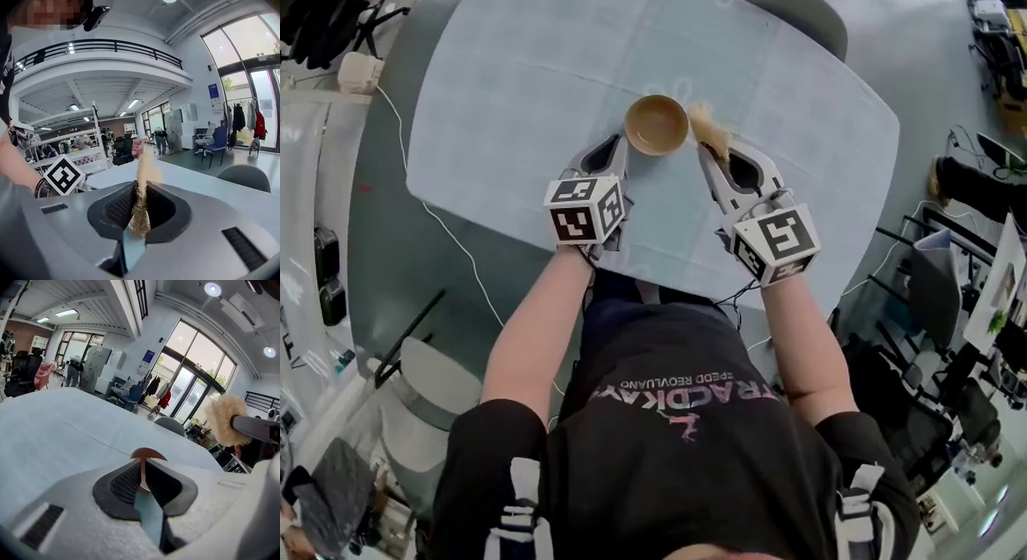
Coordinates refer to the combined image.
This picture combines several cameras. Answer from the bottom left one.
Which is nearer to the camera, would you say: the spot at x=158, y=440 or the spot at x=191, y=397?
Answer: The spot at x=158, y=440.
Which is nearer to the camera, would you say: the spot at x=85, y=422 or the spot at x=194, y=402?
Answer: The spot at x=85, y=422.
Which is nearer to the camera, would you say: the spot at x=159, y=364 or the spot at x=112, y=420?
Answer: The spot at x=112, y=420.
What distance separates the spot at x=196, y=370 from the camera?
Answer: About 9.1 feet.
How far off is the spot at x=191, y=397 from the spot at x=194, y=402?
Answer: About 0.9 feet.
